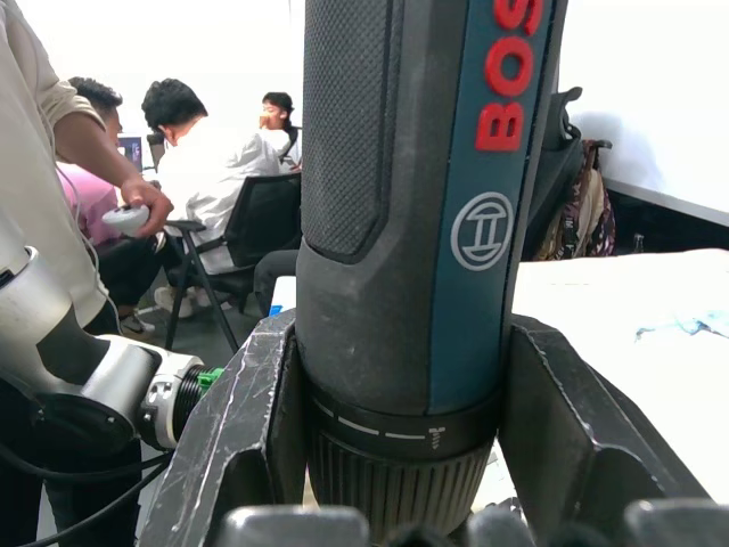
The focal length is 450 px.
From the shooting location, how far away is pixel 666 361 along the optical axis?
0.48m

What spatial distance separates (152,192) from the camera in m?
0.72

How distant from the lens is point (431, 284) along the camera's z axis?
0.06m

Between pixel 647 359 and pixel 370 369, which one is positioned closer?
pixel 370 369

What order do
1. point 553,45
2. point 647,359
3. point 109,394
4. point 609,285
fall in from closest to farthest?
point 553,45
point 109,394
point 647,359
point 609,285

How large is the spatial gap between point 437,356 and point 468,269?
0.01 meters

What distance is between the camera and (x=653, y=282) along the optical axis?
2.227 ft

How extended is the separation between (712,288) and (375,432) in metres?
0.76

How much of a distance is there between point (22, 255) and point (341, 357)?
28.3 cm

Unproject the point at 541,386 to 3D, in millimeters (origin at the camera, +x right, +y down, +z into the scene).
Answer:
(27, 17, 68)

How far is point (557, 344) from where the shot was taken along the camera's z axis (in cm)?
7.3

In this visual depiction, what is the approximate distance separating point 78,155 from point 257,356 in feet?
2.63

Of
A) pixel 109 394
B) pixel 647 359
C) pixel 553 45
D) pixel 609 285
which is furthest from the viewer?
pixel 609 285

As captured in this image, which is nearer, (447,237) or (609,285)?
(447,237)

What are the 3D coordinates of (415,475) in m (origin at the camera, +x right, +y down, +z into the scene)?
(0.008, 0.034, 0.076)

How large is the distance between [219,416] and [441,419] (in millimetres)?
34

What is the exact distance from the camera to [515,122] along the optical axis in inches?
2.37

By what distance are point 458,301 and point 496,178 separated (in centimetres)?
1.8

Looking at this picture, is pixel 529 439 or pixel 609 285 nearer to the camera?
pixel 529 439

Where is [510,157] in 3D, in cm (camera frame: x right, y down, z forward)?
(2.0, -1.6, 6.1)

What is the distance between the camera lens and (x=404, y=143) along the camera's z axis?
0.06m

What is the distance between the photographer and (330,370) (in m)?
0.07

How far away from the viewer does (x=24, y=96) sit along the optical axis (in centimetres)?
55.2
